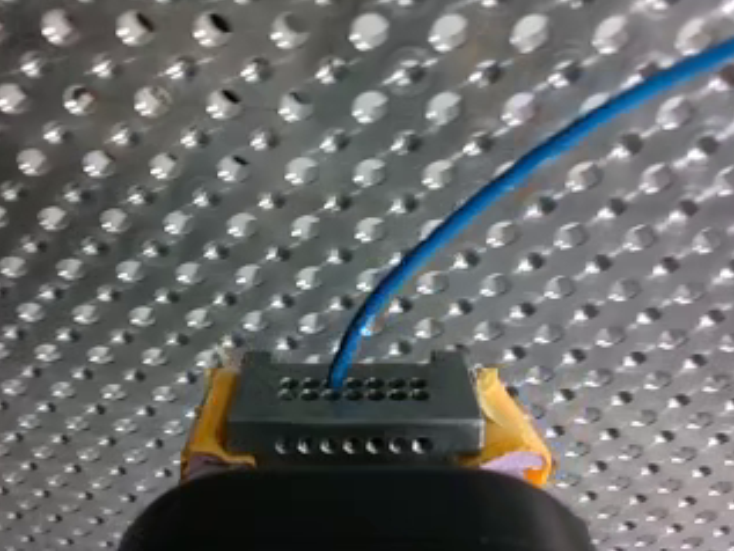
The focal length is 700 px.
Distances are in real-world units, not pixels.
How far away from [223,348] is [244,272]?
0.04 m

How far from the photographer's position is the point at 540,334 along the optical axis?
0.788 feet

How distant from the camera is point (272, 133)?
19.7 cm

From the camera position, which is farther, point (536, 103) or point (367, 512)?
point (536, 103)

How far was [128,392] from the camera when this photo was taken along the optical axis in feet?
0.88

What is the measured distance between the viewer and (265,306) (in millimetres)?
237

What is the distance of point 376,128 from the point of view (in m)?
0.20

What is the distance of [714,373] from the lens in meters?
0.24

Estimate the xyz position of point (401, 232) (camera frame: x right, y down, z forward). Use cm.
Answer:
(1.1, -1.3, 21.6)

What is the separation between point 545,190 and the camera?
204mm

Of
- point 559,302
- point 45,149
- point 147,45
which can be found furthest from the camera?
point 559,302

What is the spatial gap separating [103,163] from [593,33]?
139 mm

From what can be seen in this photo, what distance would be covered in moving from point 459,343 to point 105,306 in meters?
0.12

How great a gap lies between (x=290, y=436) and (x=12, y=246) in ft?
0.52

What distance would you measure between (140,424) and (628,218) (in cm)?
19.9

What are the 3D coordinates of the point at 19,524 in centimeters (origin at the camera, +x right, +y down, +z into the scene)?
(-16.8, 12.0, 33.0)

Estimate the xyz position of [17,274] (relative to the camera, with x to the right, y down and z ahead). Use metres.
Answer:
(-0.119, 0.000, 0.233)

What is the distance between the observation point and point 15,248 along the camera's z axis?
0.743 feet

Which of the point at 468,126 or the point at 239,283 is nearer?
the point at 468,126

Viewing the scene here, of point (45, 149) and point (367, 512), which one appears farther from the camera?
point (45, 149)

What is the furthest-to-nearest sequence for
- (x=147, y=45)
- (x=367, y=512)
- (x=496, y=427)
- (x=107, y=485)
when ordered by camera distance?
(x=107, y=485), (x=147, y=45), (x=496, y=427), (x=367, y=512)

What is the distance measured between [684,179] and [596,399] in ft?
0.30

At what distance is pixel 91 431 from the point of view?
28.3 cm
